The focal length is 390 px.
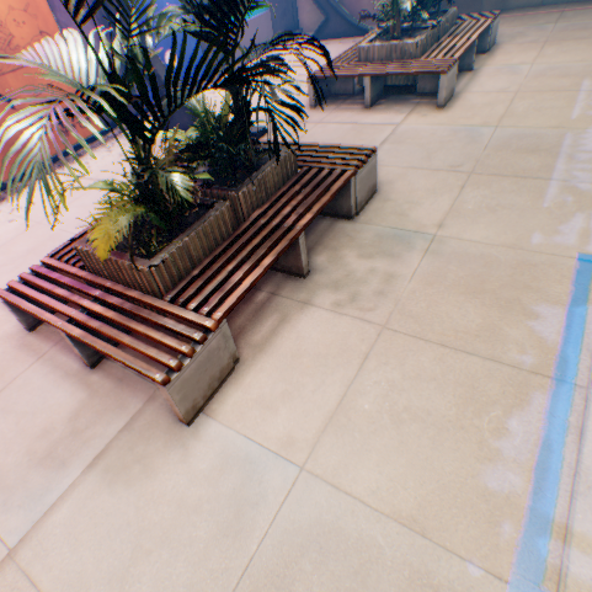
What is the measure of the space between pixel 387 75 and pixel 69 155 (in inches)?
267

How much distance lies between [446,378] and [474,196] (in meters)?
2.80

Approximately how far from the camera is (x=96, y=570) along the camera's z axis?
7.95 ft

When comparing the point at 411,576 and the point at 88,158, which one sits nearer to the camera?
the point at 411,576

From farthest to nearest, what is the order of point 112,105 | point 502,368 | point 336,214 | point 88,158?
point 88,158, point 336,214, point 502,368, point 112,105

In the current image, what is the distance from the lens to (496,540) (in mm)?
2375

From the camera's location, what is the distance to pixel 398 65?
7494 millimetres

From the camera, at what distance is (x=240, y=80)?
2.97 metres

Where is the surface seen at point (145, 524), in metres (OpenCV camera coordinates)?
(-1.04, 1.58, 2.60)

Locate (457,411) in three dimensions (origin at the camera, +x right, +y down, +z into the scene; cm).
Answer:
(115, 84, 299)

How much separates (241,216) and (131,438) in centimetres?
245

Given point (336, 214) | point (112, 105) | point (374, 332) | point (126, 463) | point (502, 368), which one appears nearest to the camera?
point (112, 105)

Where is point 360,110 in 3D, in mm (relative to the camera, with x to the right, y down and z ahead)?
(1198, -3610, 7862)

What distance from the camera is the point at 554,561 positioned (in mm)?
2281

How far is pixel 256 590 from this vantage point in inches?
89.9

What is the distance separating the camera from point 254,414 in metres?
3.15

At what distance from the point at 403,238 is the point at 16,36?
26.2ft

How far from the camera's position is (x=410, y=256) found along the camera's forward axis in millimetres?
4366

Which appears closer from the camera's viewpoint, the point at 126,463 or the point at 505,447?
the point at 505,447

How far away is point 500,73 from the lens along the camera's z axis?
8.10 m

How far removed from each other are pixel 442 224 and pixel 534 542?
324 centimetres

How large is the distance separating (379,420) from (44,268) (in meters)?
3.74

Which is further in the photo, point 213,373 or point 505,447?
point 213,373
